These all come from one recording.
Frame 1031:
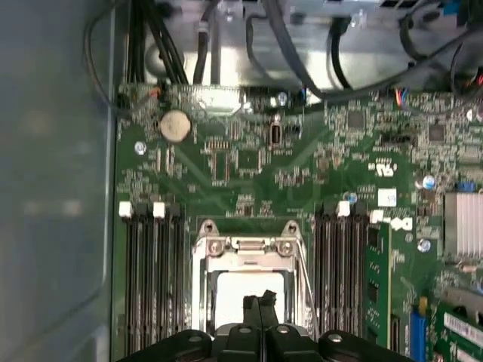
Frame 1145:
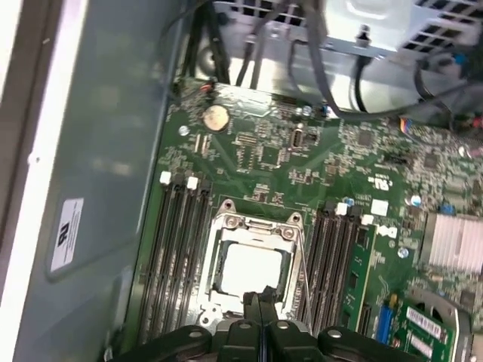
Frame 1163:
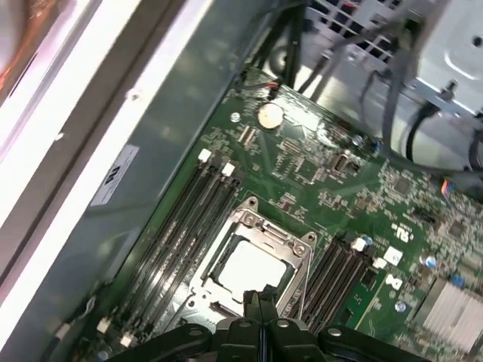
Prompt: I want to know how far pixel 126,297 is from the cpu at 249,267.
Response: 10.0 cm

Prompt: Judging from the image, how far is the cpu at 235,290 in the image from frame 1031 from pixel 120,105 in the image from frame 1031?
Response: 14.1 cm

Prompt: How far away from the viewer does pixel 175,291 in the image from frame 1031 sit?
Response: 19.6 cm

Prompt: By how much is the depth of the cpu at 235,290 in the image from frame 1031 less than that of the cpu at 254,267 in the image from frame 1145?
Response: 4.1 cm

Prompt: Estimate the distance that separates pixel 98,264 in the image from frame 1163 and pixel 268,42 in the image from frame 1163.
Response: 21.9 cm

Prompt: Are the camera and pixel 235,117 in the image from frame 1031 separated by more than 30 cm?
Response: no

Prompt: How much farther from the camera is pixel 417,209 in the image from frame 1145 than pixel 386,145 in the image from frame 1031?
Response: 3.7 cm

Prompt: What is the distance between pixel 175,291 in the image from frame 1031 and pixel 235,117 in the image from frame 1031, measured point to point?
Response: 12.3 cm

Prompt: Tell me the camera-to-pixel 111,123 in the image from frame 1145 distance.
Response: 15.1 cm

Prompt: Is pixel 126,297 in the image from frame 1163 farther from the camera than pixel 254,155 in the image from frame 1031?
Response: yes

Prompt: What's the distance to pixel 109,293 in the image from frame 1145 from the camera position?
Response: 20.2 cm

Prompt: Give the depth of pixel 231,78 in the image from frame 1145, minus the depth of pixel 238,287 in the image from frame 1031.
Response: 6.7 cm

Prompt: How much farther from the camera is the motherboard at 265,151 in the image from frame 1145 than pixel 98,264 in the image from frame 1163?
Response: 5.6 cm

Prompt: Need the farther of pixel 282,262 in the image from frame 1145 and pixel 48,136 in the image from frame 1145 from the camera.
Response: pixel 282,262 in the image from frame 1145

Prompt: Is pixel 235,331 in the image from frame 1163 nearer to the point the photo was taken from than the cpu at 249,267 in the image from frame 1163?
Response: yes

